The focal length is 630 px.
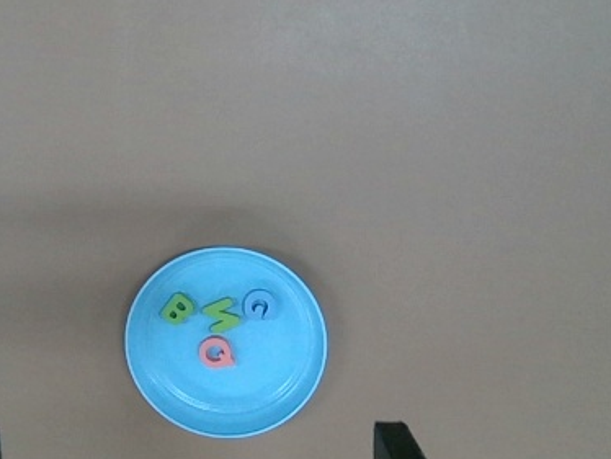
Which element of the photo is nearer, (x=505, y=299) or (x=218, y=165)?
(x=218, y=165)

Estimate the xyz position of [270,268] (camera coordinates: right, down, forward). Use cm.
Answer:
(-3.5, 3.8, 61.7)

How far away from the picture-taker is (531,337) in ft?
2.170

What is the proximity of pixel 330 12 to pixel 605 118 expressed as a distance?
0.276m

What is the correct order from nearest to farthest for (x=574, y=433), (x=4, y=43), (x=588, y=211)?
(x=4, y=43)
(x=588, y=211)
(x=574, y=433)

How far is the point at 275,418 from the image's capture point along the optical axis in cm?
64.0

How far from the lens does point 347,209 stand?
24.56 inches

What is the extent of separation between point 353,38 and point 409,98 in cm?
7.7

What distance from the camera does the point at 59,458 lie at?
0.656 meters

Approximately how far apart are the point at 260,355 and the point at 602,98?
40.7cm

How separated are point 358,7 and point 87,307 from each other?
1.297 ft

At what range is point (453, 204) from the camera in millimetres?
630

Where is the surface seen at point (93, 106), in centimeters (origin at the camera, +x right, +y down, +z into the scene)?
(-20.4, -11.8, 58.7)

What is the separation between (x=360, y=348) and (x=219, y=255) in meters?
0.172

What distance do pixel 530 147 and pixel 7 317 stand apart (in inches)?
21.41

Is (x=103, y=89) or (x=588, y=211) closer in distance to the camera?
(x=103, y=89)

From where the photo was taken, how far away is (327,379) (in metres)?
0.657

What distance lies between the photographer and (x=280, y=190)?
0.616 metres

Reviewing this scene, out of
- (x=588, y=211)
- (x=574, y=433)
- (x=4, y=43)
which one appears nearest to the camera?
(x=4, y=43)

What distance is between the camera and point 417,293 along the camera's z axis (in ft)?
2.116

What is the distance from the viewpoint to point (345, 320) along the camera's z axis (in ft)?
2.119

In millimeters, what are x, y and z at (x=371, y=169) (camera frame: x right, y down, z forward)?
(62, -58, 617)

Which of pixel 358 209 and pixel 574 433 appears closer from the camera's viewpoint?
pixel 358 209
